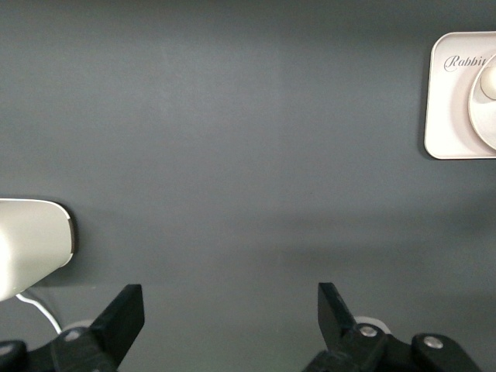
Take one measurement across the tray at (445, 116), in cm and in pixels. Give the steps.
Physical span ≈ 22.5 cm
Opposite edges: (459, 32), (459, 159)
Apparent span = 159 - 32 = 127 px
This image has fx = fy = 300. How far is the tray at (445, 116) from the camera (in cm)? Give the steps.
Distance from the camera = focal length * physical span / apparent span = 300 * 22.5 / 127 = 53.1 cm
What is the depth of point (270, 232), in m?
0.588
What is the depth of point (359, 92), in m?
0.545
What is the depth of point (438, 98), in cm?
54.4
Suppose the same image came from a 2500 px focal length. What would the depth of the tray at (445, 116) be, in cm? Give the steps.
Distance from the camera = focal length * physical span / apparent span = 2500 * 22.5 / 127 = 442.9 cm
